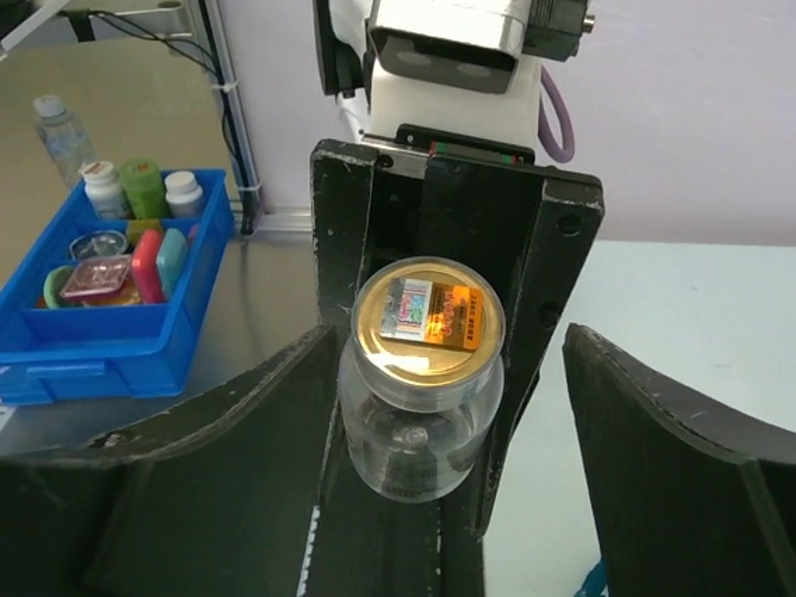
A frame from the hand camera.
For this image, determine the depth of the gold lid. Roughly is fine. About 14 centimetres from the camera.
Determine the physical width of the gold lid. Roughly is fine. 4 centimetres wide.
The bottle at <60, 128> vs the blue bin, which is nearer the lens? The blue bin, I think.
